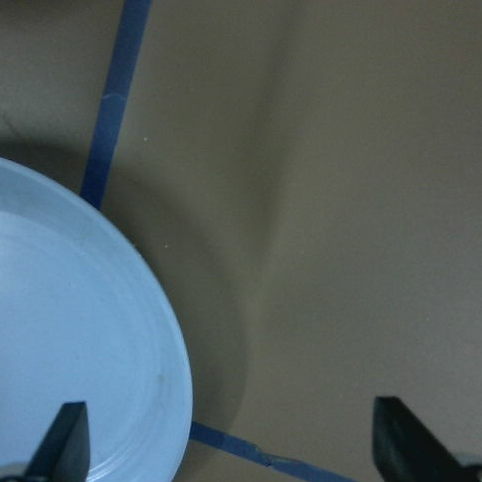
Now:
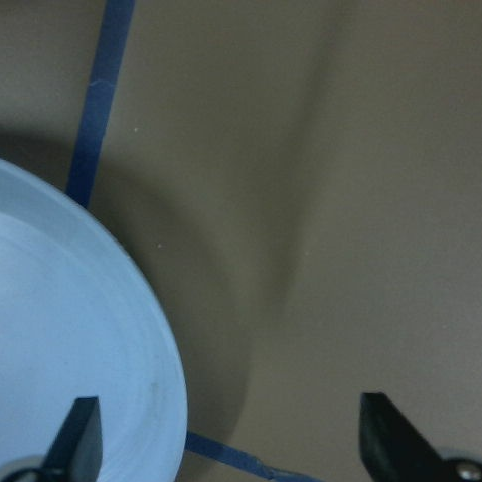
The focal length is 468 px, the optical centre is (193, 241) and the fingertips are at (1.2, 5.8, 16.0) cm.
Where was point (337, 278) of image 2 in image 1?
[328, 274]
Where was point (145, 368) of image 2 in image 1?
[152, 361]
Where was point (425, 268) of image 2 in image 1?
[409, 265]
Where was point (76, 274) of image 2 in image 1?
[89, 272]
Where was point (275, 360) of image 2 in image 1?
[272, 352]
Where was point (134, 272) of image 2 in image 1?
[144, 269]
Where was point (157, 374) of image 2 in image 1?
[163, 367]
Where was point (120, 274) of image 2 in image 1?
[130, 272]
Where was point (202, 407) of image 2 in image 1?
[205, 397]
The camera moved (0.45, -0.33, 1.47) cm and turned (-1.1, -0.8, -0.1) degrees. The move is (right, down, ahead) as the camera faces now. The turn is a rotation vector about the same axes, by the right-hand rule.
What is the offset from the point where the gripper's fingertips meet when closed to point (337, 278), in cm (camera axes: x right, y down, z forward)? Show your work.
In image 1: (328, 274)
Lens distortion: small, but the shift is too small to rely on once the turn is undone
Depth by eye ≈ 17.5 cm
Right of the camera = (x − centre x) × depth ÷ focal length = (337 − 193) × 17.5 ÷ 468 = 5.4 cm
Down from the camera = (y − centre y) × depth ÷ focal length = (278 − 241) × 17.5 ÷ 468 = 1.4 cm
From the fingertips = (right, down, depth) − fingertips = (5.4, 1.4, 17.5) − (1.2, 5.8, 16.0) = (4.2, -4.4, 1.5) cm
Would closing now pinch that exact spot? no
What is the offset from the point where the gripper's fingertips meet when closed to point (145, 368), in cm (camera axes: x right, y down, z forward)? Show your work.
In image 1: (152, 361)
Lens distortion: small
Corrected for the turn = (152, 361) rotated by (1.1, 0.8, 0.1) degrees = (159, 351)
Disparity in y = 351 − 368 = -17 px
Pixels from centre = 351 − 241 = 110 px
Depth = (focal length × move down − pixels from centre × move ahead) ÷ disparity = (468 × (-0.33) − 110 × 1.47) ÷ (-17) = (-154.44 − 161.7) ÷ (-17) = -316.14 ÷ (-17) = 18.6 cm
Right of the camera = (x − centre x) × depth ÷ focal length = (145 − 193) × 18.6 ÷ 468 = -1.9 cm
Down from the camera = (y − centre y) × depth ÷ focal length = (368 − 241) × 18.6 ÷ 468 = 5.0 cm
From the fingertips = (right, down, depth) − fingertips = (-1.9, 5.0, 18.6) − (1.2, 5.8, 16.0) = (-3.1, -0.8, 2.6) cm
Would closing now pinch that exact spot? no
